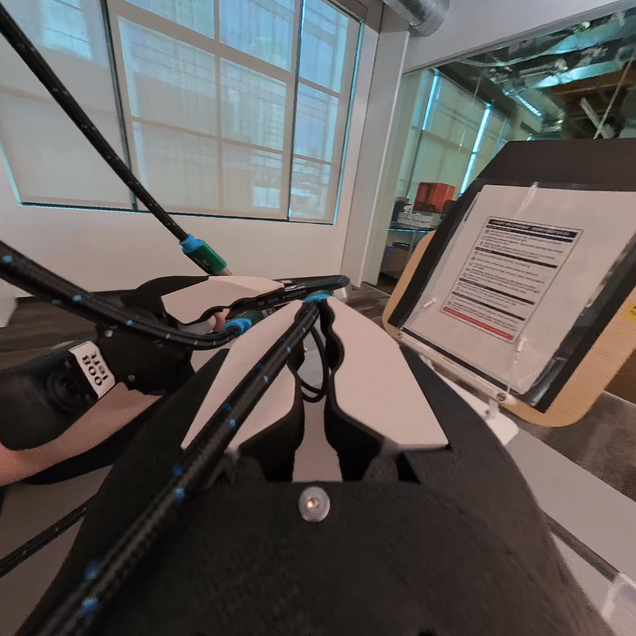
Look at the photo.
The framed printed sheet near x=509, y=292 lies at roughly 417 mm from the camera.
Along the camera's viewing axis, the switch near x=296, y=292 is 190 mm out.
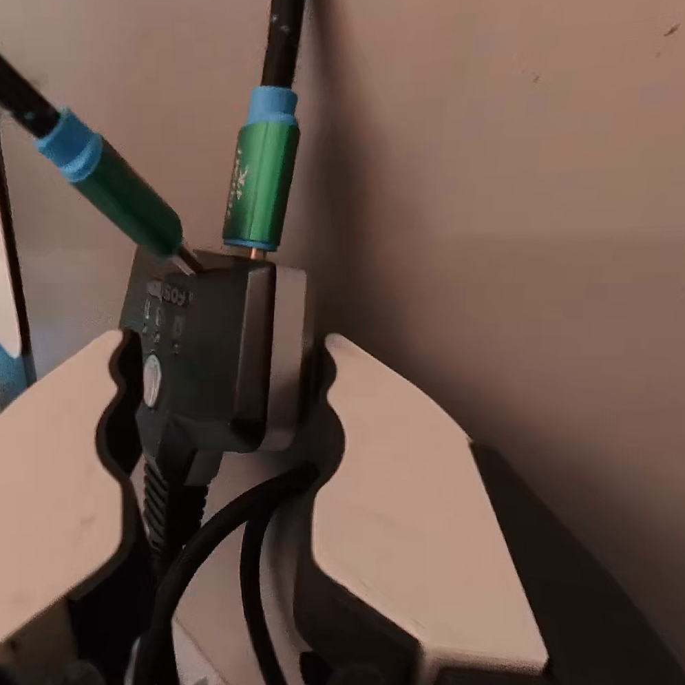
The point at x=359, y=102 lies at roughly 125 mm from the camera.
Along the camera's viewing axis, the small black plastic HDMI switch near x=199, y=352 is 119 mm out.
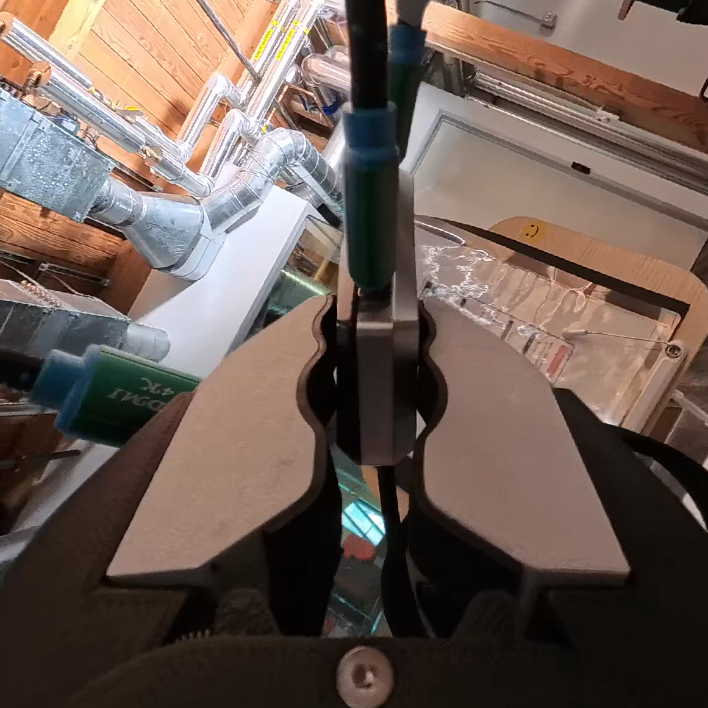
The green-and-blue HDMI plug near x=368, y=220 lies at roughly 93 mm from the camera.
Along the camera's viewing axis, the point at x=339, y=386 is 109 mm out.
